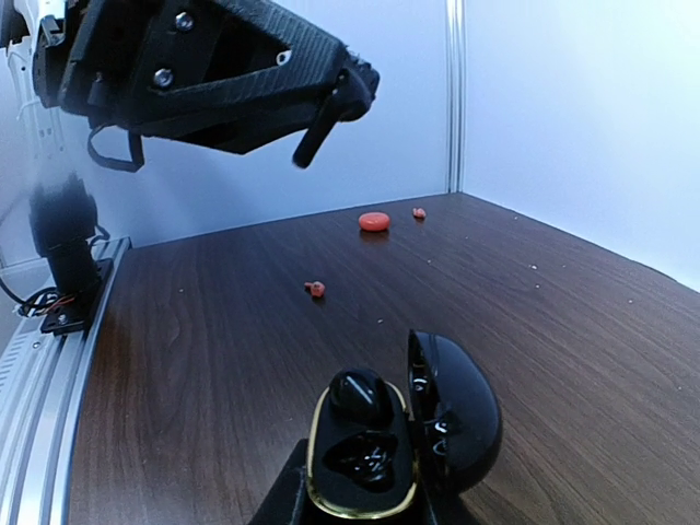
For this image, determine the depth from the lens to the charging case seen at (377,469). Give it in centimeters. around 6.6 cm
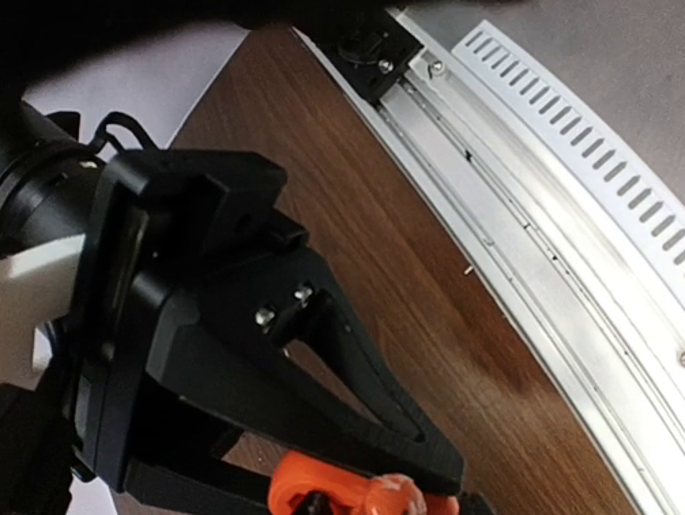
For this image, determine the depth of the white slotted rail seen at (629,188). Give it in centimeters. around 24.0 cm
